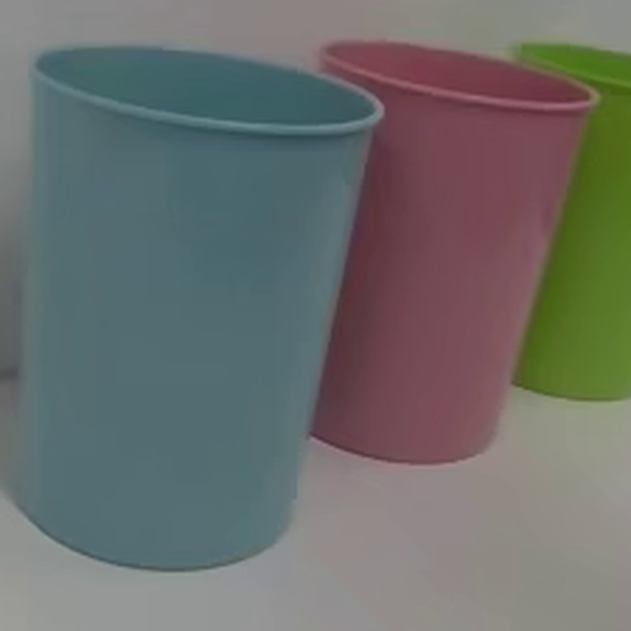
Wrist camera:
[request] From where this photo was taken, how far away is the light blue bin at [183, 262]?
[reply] approx. 0.469 m
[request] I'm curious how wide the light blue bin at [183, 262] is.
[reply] approx. 0.142 m
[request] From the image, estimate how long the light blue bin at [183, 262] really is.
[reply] approx. 0.265 m
